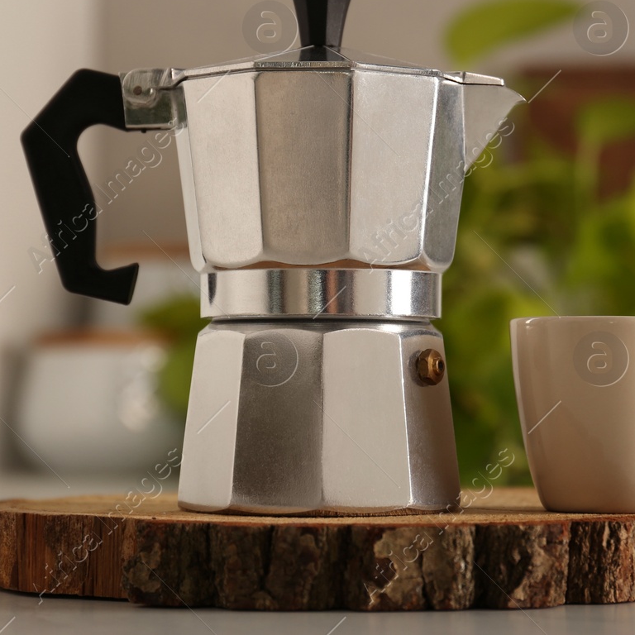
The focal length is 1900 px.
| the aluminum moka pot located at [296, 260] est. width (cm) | 13.7 |
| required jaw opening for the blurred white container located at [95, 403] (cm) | 9.7 |
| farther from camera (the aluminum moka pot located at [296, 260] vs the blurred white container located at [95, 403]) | blurred white container |
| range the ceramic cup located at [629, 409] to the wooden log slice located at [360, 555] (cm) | 9.9 |
